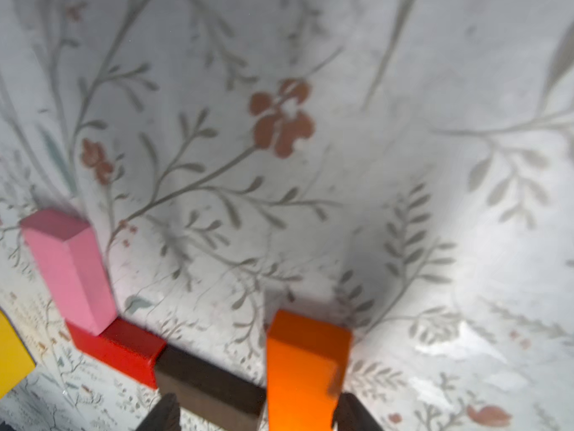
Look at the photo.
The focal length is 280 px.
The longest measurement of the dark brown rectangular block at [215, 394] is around 6.1 cm.
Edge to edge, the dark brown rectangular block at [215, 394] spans 2.8 cm.
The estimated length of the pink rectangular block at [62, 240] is 6.4 cm.
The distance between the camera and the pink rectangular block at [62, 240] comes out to 12.1 cm.
